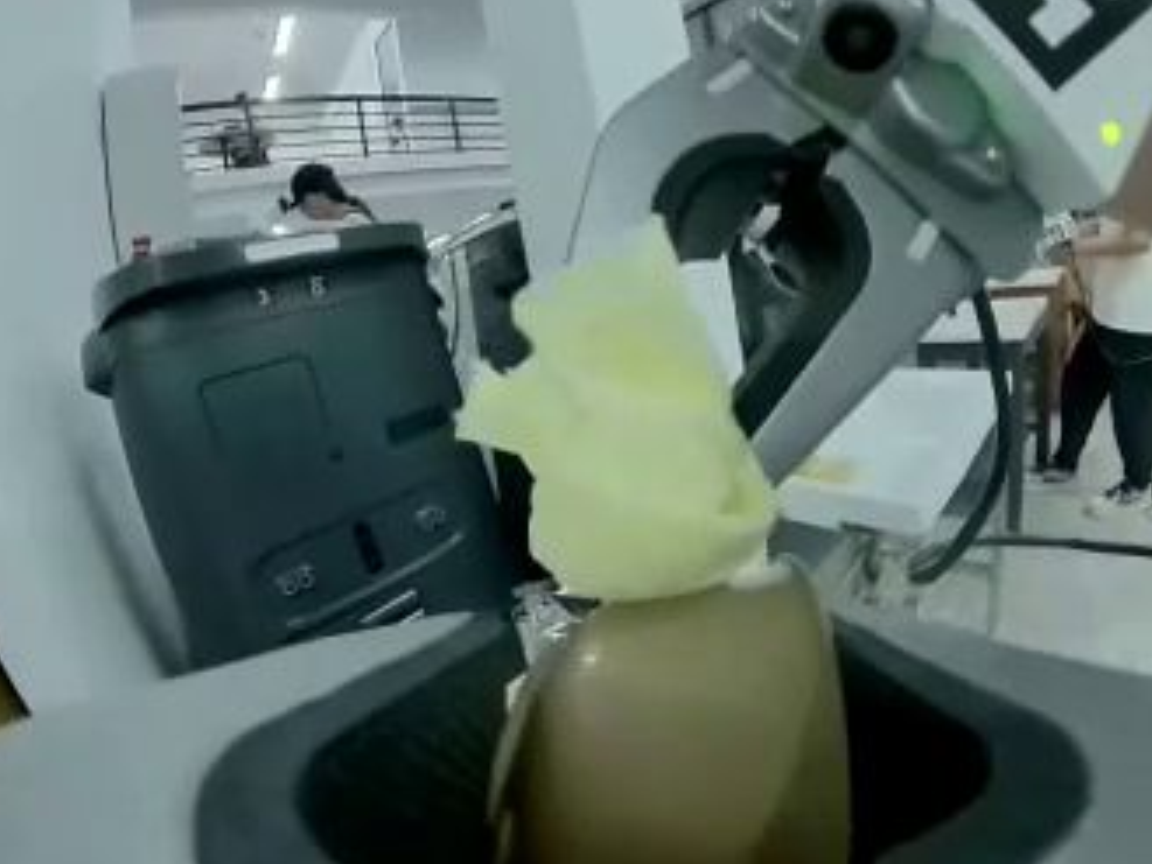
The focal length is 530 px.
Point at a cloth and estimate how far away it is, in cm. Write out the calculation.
Location: (628, 438)
Endpoints: (529, 471), (728, 384)
Size in the image = sqrt((728 - 529)^2 + (471 - 384)^2) = 217 px
Actual size: about 3.7 cm
Depth = focal length * actual size / size in the image = 530 * 3.7 / 217 = 9.0 cm
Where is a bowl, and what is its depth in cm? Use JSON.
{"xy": [660, 827], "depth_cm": 7.3}
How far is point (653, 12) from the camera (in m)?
0.680
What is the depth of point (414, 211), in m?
5.329
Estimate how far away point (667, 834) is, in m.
0.072
